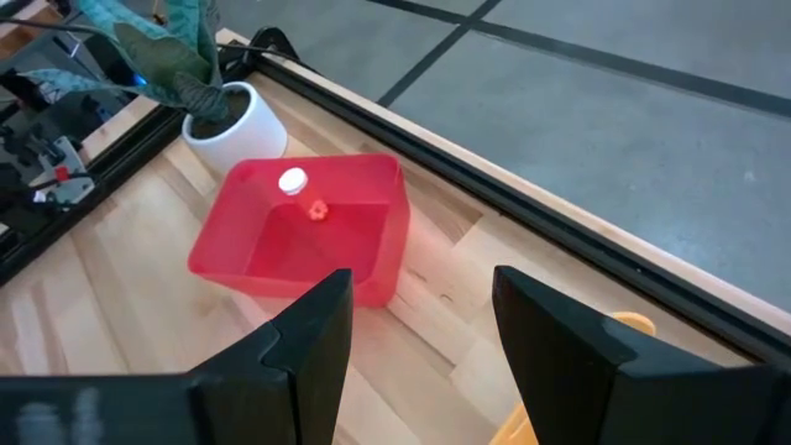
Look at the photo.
Input: How far does the arm still need to advance before the fingertips are even with the white cap at (292, 183), in m? Leave out the unit.
Output: 0.268
Input: How far from the tips of my gripper is the white plant pot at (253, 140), in m? Leave out the unit.
Output: 0.401
Input: side-to-side offset of the white cap at (292, 183) from fingertips
[m] Leave out the unit. Use signs: + is right.
Output: -0.105
Input: Is the red bin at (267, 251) left or right of the robot hand?
Output: left
Input: Forward distance along the gripper's axis, fingertips to the red bin, in m? Leave out the unit.
Output: 0.290
